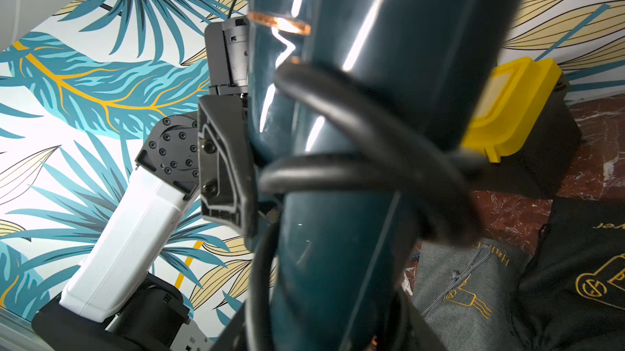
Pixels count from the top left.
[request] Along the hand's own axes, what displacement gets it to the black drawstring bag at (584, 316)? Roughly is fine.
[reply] Right by 26 cm, down by 14 cm, forward by 8 cm
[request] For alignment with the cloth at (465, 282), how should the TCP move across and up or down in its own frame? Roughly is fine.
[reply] Right by 20 cm, down by 21 cm
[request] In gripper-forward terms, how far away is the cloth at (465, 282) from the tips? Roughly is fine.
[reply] Approx. 17 cm
